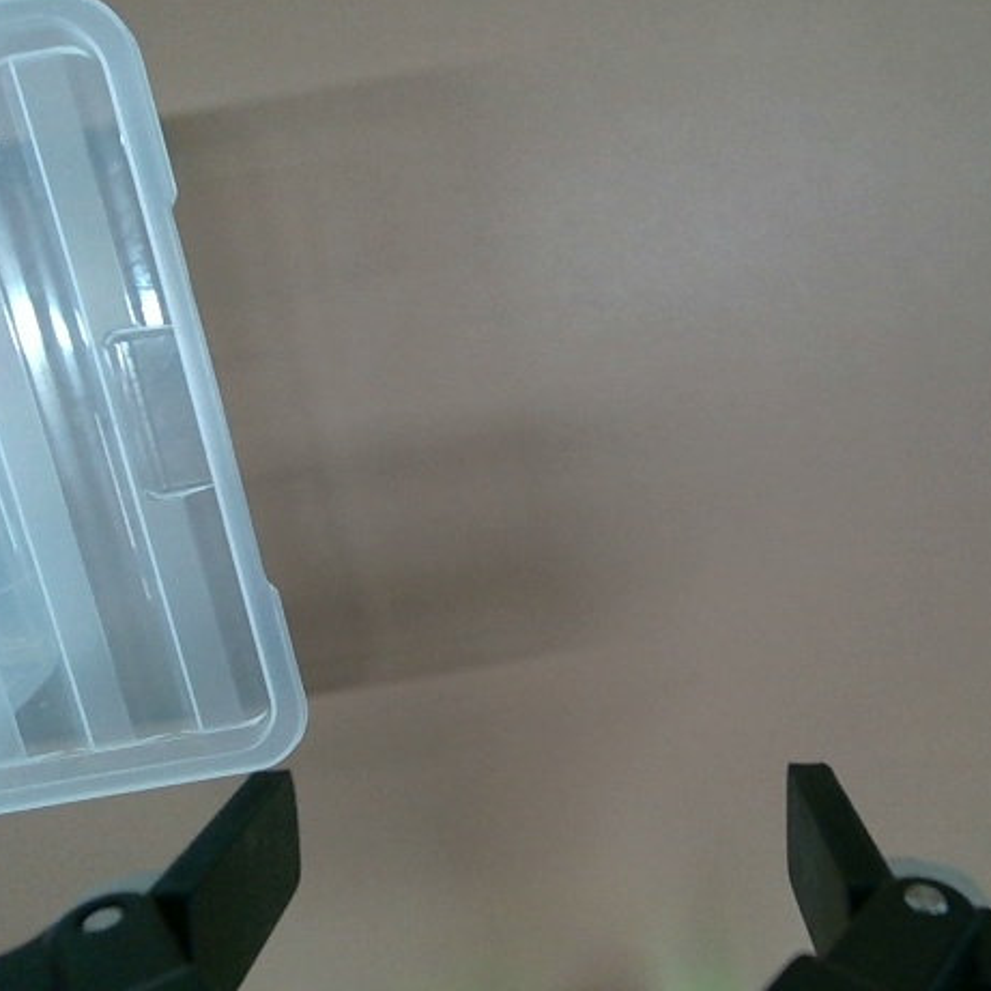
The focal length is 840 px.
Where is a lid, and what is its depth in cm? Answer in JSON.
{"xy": [56, 390], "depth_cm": 49.6}
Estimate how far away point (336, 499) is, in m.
0.607
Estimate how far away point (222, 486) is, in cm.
42.5
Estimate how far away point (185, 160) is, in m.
0.562
